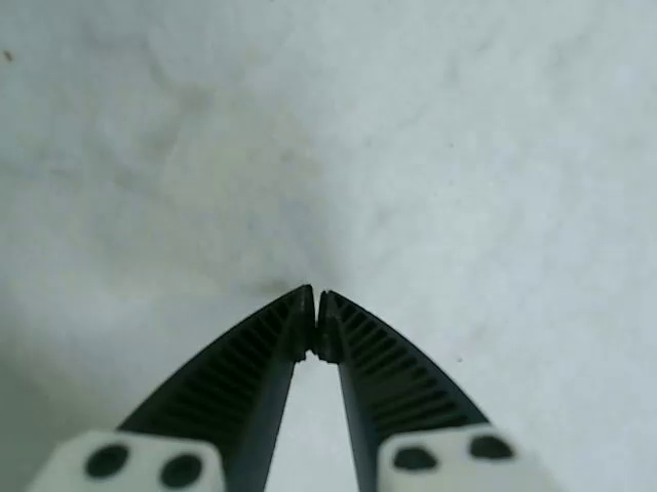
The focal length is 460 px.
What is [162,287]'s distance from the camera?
0.119 metres

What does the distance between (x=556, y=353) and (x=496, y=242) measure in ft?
0.134

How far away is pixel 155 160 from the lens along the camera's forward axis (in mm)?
110

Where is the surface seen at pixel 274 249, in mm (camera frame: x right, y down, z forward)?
(-16, 1, 119)

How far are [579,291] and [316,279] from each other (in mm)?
75

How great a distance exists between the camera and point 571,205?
0.406 feet

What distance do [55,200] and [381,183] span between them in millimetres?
79

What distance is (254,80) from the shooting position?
108mm

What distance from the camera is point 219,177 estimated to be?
113mm

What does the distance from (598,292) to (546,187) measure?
36 mm

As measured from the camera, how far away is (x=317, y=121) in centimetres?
11.1

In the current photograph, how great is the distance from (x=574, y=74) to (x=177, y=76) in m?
0.095

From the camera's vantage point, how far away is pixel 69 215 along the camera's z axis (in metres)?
0.112

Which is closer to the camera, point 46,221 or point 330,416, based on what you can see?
point 46,221

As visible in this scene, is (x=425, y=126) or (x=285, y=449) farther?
(x=285, y=449)

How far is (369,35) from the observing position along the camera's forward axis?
108 mm

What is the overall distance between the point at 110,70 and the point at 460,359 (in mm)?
116

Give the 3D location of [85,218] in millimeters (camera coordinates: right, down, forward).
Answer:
(-61, -7, 113)

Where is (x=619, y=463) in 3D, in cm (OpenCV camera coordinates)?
(9.2, 7.1, 15.1)

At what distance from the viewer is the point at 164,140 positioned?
109mm
